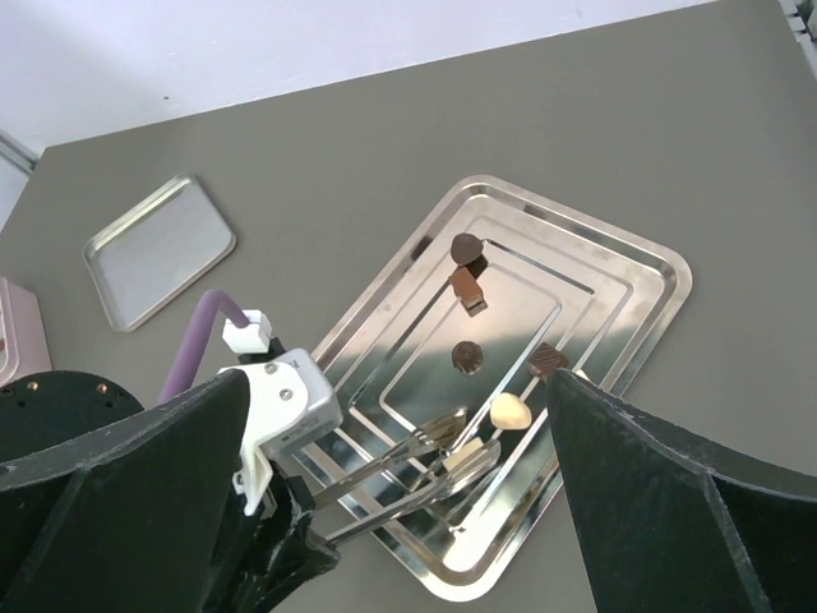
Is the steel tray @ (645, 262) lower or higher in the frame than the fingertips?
higher
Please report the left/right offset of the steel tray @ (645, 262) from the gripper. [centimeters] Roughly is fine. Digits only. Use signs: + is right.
22
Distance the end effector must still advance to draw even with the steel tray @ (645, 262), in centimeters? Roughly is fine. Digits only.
24
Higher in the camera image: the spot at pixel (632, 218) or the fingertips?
the spot at pixel (632, 218)
